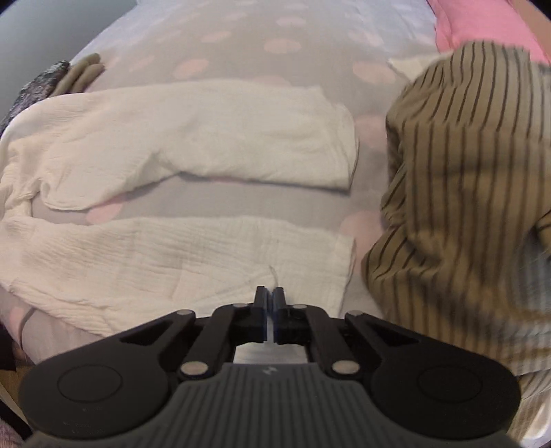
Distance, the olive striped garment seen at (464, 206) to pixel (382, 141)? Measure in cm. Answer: around 17.1 cm
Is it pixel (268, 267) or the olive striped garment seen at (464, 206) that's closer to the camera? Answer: the olive striped garment seen at (464, 206)
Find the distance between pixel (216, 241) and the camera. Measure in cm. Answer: around 25.7 cm
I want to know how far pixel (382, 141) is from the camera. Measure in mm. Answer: around 284 mm
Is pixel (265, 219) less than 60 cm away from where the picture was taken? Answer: yes
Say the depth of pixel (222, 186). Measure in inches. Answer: around 11.1 in
